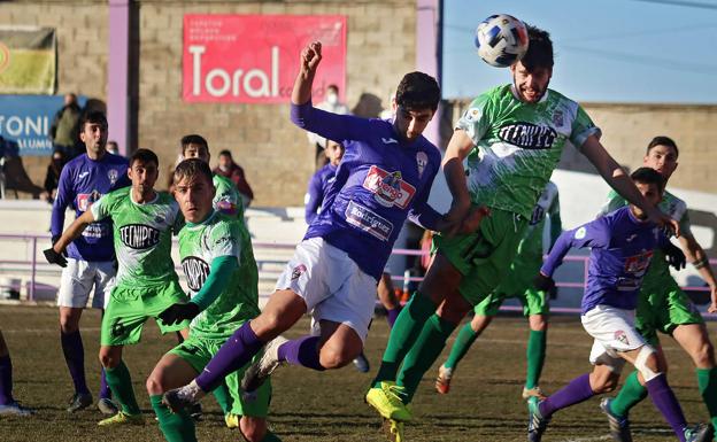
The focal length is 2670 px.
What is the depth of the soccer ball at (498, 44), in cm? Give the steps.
Edge pixels: (501, 13), (501, 67)
Real size ≈ 29.8 cm
Size in the image = 67 − 13 = 54 px
Distance from the camera = focal length × real size ÷ size in the image = 2670 × 29.8 ÷ 54 = 1473.4 cm
